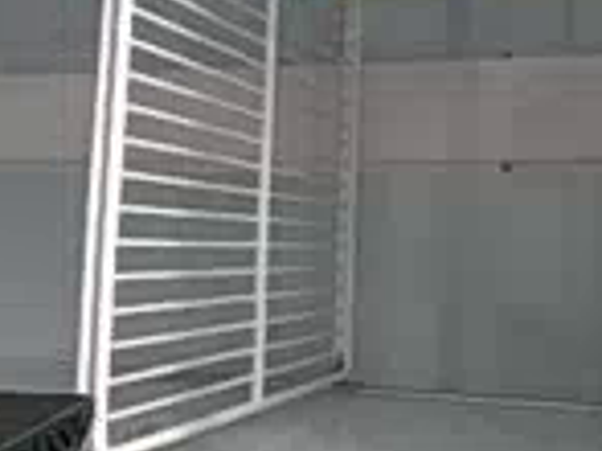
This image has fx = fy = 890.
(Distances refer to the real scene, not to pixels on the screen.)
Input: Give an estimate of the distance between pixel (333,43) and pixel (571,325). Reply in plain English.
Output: Roughly 31.1 centimetres.
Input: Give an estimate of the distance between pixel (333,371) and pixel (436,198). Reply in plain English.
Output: Roughly 16.3 centimetres.
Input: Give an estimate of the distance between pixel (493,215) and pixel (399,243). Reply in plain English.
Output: Roughly 8.4 centimetres.
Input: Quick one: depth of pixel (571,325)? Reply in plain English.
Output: It's 69.1 centimetres away.
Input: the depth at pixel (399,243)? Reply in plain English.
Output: The depth is 74.9 centimetres.
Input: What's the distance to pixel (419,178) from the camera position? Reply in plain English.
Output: Depth: 74.5 centimetres.
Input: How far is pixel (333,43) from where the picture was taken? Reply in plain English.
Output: 76.9 centimetres or so.
